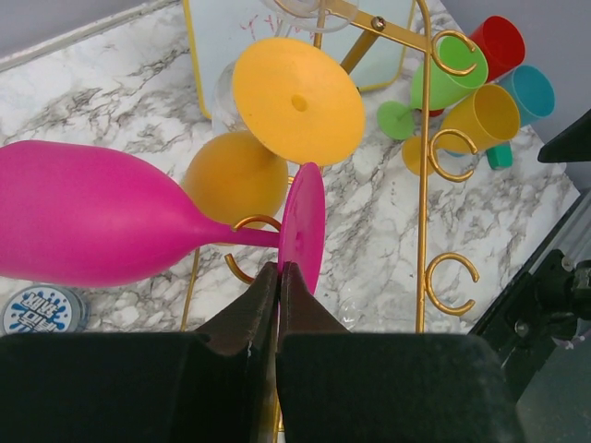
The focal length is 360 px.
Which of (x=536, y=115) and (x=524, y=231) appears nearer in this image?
(x=536, y=115)

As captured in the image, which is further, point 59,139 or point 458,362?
point 59,139

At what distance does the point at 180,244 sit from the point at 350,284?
1.338 ft

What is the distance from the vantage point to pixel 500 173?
698 mm

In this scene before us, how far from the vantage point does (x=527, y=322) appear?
0.634m

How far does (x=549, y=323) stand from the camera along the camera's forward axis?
649mm

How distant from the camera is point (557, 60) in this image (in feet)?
2.270

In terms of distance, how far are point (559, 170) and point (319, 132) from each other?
787 millimetres

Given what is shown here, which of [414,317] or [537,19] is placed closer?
[414,317]

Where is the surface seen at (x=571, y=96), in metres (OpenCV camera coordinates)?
(0.542, -0.258, 0.711)

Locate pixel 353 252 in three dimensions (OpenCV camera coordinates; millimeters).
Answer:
(85, 41, 563)

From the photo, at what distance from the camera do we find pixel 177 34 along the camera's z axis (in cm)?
54.4

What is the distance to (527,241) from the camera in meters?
0.686

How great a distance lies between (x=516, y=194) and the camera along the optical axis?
70.2 centimetres

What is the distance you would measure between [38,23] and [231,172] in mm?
429

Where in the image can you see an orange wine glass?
[235, 175]

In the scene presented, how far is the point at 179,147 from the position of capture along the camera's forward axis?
0.510 m

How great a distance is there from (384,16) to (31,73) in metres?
0.496

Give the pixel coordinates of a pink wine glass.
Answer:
(83, 218)
